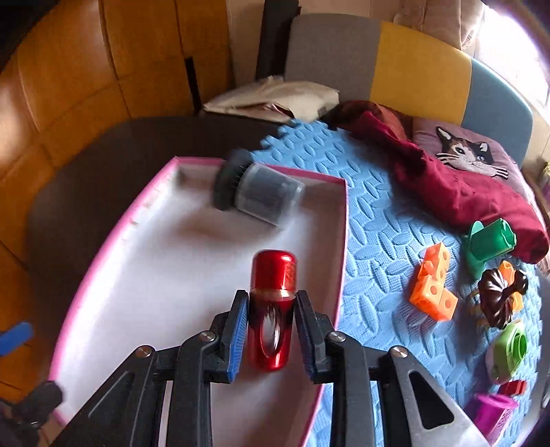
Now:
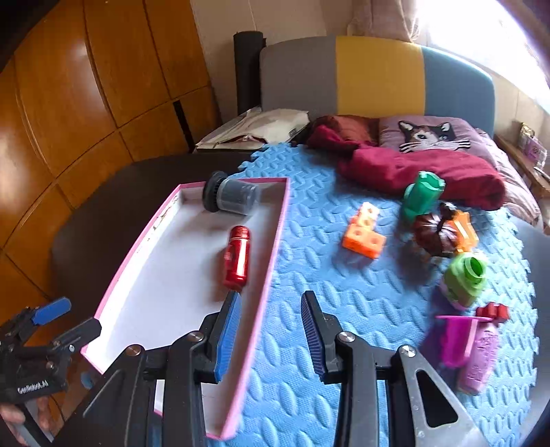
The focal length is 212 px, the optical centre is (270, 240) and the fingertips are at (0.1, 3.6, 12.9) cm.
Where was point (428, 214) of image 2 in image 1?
[494, 270]
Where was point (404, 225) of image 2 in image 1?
[464, 273]
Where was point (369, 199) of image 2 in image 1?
[431, 229]
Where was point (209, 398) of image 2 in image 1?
out of view
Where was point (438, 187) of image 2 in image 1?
[512, 244]
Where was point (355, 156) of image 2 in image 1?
[428, 172]
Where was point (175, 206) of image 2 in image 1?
[167, 189]
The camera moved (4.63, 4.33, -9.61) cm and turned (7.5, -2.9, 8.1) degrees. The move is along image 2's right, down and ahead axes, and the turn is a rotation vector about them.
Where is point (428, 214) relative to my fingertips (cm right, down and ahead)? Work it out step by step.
Match in image 1: (494, 270)
Lens distortion: too large to triangulate
Depth ≈ 19.8 cm
Right of the camera ≈ 18.8 cm
Down from the camera ≈ -3.1 cm
From the fingertips = (right, down, depth) - fingertips = (18.8, -3.1, 19.8) - (0.1, 3.6, 12.9) = (18.7, -6.7, 6.9) cm
Between the fingers? no
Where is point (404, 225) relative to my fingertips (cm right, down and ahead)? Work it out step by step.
Match in image 1: (464, 273)
Lens distortion: too large to triangulate
Depth ≈ 23.4 cm
Right of the camera ≈ 17.4 cm
Down from the camera ≈ -1.9 cm
From the fingertips = (right, down, depth) - fingertips = (17.4, -1.9, 23.4) - (0.1, 3.6, 12.9) = (17.3, -5.5, 10.5) cm
Between the fingers? no
